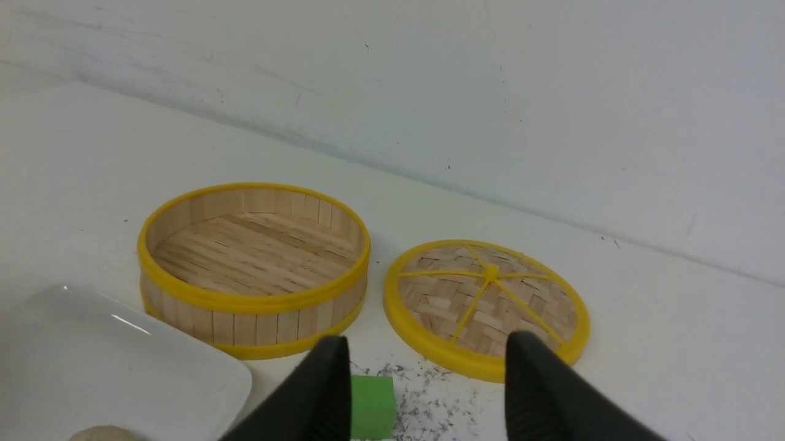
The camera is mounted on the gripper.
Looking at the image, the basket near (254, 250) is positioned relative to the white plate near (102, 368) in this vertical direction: up.
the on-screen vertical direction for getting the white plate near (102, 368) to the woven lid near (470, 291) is up
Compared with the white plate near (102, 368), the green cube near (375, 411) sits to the right in the photo.
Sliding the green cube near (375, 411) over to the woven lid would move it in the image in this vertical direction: up.
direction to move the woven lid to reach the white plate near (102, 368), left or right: left
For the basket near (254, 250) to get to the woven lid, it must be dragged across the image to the right.
